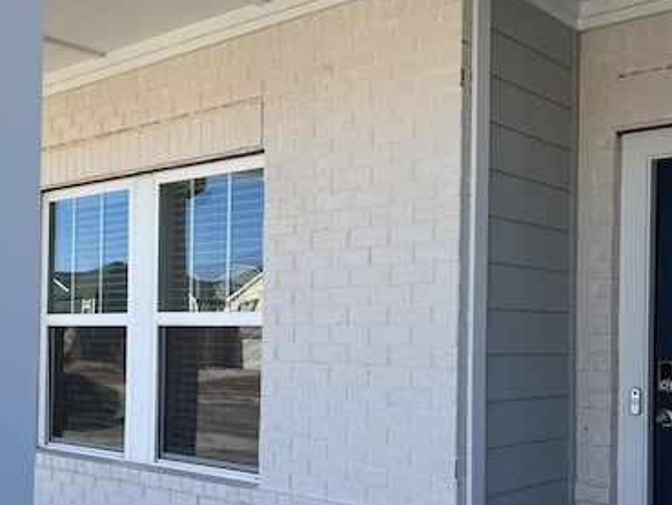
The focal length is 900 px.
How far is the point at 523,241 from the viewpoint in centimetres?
384

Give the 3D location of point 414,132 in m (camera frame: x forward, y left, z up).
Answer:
(3.69, -0.32, 0.48)

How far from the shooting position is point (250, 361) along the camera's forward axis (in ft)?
14.4

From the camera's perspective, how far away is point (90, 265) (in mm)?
5374

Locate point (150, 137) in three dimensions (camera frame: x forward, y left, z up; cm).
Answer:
(483, 99, 61)

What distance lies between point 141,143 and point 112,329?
110cm

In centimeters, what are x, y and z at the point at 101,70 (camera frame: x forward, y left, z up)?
(516, 134, 103)

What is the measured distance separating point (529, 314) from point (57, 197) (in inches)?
125

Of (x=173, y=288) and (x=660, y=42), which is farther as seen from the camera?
(x=173, y=288)

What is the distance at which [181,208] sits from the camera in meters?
4.82

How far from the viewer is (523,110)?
3.89 m

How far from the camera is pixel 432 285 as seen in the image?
3571mm

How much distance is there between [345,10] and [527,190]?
3.64ft

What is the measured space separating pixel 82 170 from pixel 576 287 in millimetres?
2875

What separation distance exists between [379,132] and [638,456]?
1.81m

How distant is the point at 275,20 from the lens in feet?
13.9

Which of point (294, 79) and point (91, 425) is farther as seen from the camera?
point (91, 425)

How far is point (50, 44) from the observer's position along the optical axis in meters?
4.87

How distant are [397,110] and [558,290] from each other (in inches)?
43.1

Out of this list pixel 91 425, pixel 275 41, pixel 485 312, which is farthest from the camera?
pixel 91 425

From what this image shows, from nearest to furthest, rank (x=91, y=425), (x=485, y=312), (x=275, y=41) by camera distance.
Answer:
1. (x=485, y=312)
2. (x=275, y=41)
3. (x=91, y=425)

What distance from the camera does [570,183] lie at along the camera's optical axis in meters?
4.16

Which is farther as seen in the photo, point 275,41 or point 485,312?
point 275,41
